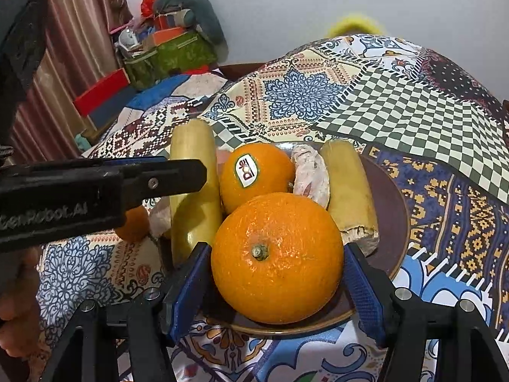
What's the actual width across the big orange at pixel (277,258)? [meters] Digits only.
0.060
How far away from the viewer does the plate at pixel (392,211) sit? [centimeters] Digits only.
15.7
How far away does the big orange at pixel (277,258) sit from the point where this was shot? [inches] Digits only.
3.6
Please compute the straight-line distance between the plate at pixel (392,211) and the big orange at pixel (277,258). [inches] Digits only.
4.2
